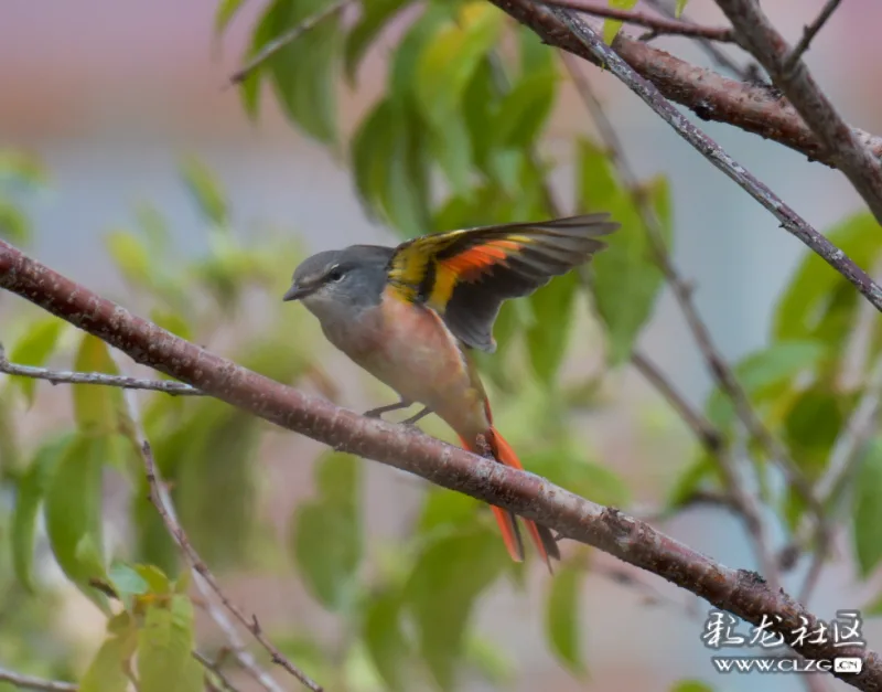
Prompt: Work out whether the green leaf seen at <630, 267> or the point at <64, 293> is the more distant one. Return JSON.
Response: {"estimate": "green leaf seen at <630, 267>"}

Prompt: Work out whether the point at <370, 169> or the bird seen at <444, 322> is the more distant one. Return JSON.
Response: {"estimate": "point at <370, 169>"}

Prompt: For this image, determine the depth of the point at <146, 342>. Give it in m. Return JSON.
Response: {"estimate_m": 0.489}

Prompt: How far away from the viewer does the point at <696, 80> sit, in m? Return JSON.
Response: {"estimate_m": 0.529}

Prompt: The green leaf seen at <630, 267> to the bird seen at <444, 322>, how far, in m? Return JSON.
Response: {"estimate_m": 0.131}

Prompt: Please compute the straight-line distance between the point at <370, 169> and the point at <64, 293>. Give it in m. Return JSON.
Response: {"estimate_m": 0.281}

